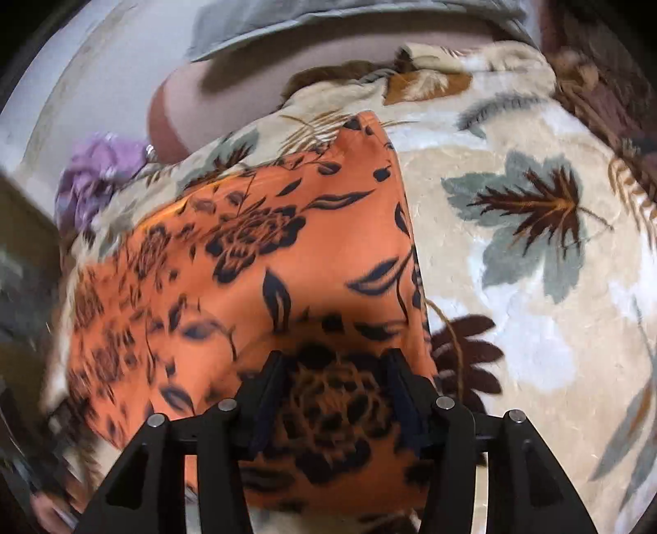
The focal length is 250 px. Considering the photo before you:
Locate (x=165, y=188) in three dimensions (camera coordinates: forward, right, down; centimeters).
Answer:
(34.2, -29.2, -17.5)

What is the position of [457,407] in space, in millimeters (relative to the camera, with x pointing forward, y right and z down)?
(70, 41, 39)

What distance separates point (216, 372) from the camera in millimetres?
124

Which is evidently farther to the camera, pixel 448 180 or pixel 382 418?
pixel 448 180

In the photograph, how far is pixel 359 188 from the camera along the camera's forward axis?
0.463 feet

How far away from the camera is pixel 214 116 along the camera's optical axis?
0.329m

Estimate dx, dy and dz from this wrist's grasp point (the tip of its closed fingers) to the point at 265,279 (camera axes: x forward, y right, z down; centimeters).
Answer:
(0.2, -3.7, -4.2)

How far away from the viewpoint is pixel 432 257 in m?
0.149

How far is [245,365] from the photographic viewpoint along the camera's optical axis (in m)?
0.121

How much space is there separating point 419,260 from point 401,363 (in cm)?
7.7

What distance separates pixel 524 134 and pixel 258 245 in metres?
0.271

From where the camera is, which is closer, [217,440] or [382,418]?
[217,440]

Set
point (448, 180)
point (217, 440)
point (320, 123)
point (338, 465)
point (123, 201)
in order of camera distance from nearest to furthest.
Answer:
point (217, 440)
point (338, 465)
point (448, 180)
point (320, 123)
point (123, 201)

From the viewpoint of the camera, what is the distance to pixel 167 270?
0.171 metres

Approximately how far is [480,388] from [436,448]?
2.55 inches

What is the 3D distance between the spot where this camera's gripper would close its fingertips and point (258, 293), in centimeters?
5.3

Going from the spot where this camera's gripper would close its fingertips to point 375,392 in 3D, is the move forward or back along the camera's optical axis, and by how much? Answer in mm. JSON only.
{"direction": "back", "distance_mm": 28}

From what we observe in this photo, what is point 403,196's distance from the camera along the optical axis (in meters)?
0.134

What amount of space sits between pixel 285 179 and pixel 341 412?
18.0 centimetres

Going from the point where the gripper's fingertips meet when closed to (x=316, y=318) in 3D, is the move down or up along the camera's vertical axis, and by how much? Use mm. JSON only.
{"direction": "up", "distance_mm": 23}

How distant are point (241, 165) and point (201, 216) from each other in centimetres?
11.1

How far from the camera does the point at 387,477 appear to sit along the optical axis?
0.079 m

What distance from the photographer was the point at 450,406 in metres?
0.071

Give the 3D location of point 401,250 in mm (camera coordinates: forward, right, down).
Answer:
(119, 33, -19)

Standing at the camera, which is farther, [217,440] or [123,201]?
[123,201]

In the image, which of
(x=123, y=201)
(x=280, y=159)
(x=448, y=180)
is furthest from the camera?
(x=123, y=201)

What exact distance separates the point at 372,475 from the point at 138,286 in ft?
0.864
